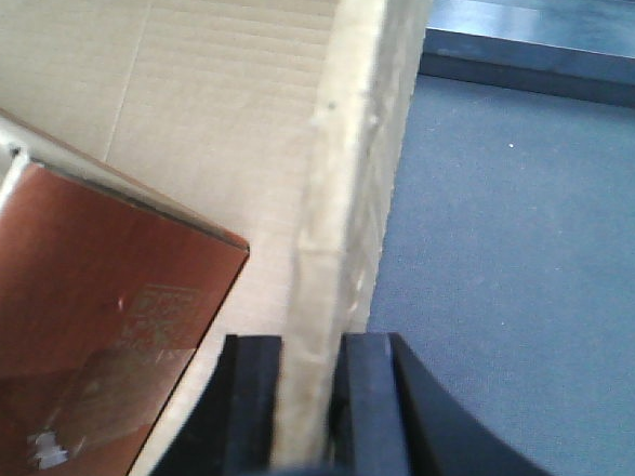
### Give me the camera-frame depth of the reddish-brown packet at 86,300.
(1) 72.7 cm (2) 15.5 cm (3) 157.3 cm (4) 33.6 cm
2

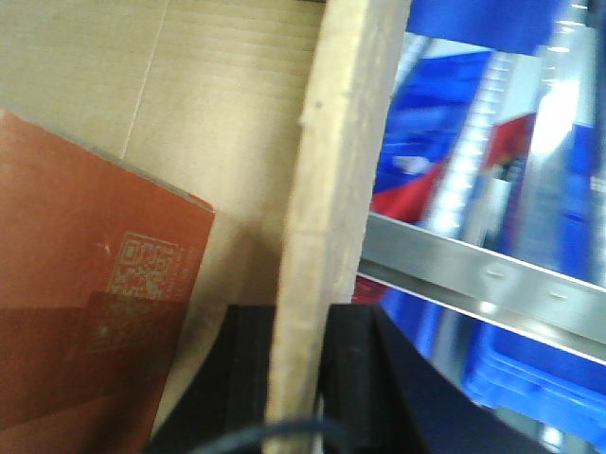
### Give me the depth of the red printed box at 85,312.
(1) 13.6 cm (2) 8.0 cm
1

